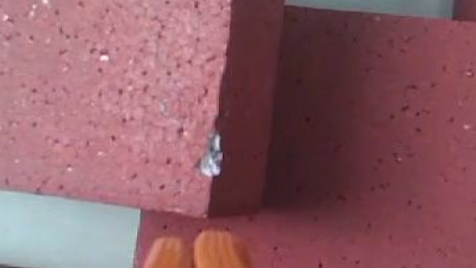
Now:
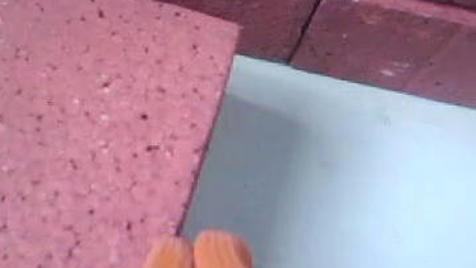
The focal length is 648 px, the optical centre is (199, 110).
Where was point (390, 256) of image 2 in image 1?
out of view
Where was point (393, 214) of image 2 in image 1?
out of view
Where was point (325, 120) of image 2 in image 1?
out of view
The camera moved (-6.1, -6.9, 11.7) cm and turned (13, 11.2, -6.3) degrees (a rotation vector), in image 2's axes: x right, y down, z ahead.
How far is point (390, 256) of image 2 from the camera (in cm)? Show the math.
Same point in image 1: out of view, so can't triangulate
Estimated depth ≈ 19.4 cm
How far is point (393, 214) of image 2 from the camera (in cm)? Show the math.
Same point in image 1: out of view, so can't triangulate
Estimated depth ≈ 19.9 cm
